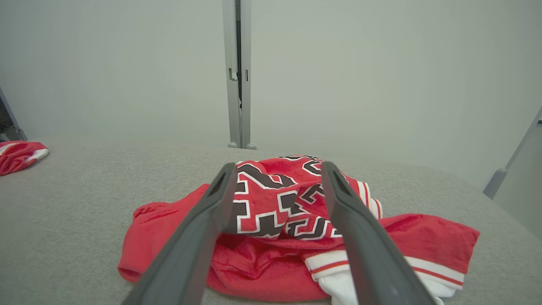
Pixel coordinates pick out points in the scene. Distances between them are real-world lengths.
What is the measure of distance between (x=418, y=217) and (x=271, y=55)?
578 mm

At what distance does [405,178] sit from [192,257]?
43.3 centimetres

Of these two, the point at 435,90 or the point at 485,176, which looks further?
the point at 485,176

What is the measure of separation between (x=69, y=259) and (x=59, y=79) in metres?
0.87

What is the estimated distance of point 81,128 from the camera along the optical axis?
82.8 cm

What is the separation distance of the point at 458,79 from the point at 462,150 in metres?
0.25

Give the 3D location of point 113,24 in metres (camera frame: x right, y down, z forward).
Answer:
(-0.500, -0.405, 0.645)

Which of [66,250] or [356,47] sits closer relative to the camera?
[66,250]

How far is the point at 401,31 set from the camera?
576mm

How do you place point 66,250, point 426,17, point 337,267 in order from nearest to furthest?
point 337,267 < point 66,250 < point 426,17

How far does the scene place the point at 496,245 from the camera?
0.26 metres

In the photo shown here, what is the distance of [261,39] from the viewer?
0.62 m

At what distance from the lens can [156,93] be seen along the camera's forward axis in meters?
0.73

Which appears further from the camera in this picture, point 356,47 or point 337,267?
point 356,47

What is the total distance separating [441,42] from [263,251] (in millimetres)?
744

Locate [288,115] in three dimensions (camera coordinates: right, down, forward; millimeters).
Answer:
(65, -124, 717)

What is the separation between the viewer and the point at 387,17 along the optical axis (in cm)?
56.6

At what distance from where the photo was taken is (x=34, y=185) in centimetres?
30.8

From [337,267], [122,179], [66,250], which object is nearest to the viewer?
[337,267]

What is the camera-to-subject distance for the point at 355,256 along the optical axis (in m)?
0.07

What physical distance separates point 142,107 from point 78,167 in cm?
46.1

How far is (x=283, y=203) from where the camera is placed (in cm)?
18.4

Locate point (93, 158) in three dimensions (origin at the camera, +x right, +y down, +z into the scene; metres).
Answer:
(-0.336, 0.014, 0.390)
